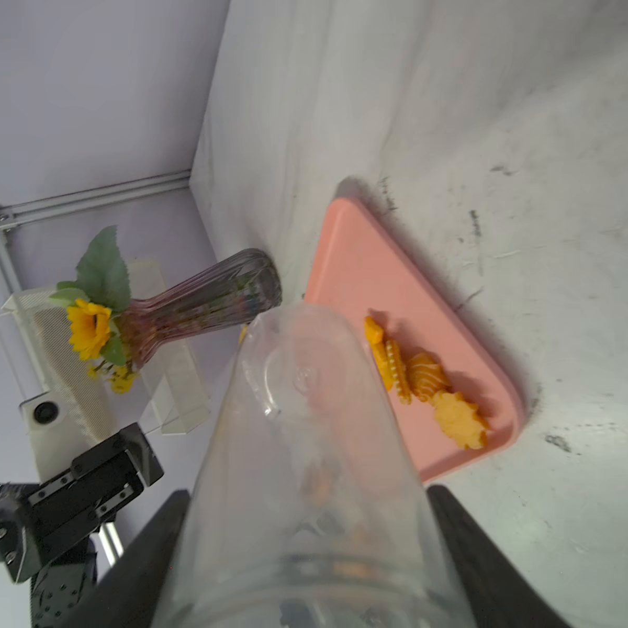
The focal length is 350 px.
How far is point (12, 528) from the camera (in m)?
0.307
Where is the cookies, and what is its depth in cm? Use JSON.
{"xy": [425, 381], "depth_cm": 27.5}
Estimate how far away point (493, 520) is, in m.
0.283
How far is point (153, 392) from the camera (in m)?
0.766
